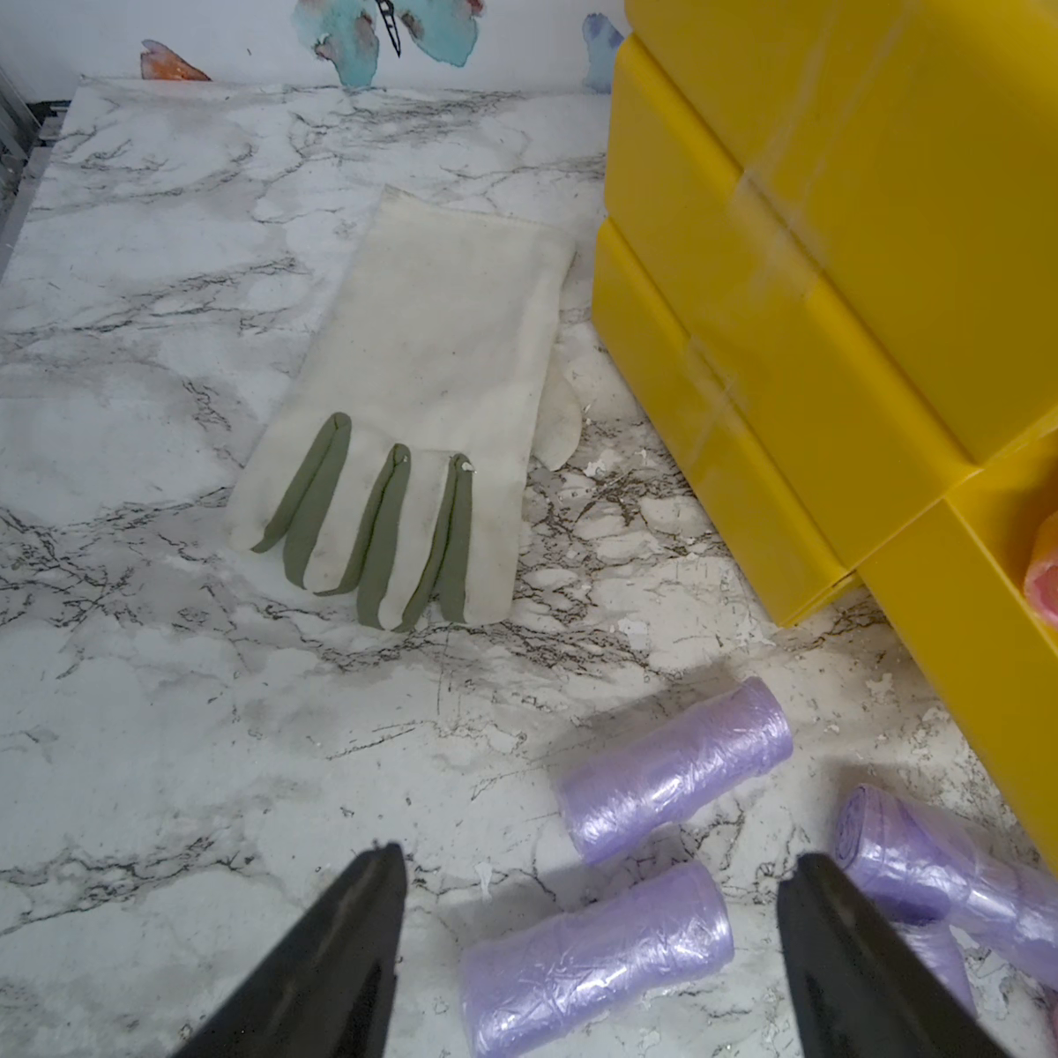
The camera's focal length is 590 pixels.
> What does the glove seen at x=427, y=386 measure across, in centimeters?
13.7 cm wide.
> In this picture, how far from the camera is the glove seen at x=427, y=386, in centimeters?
I'd estimate 33.2 cm.
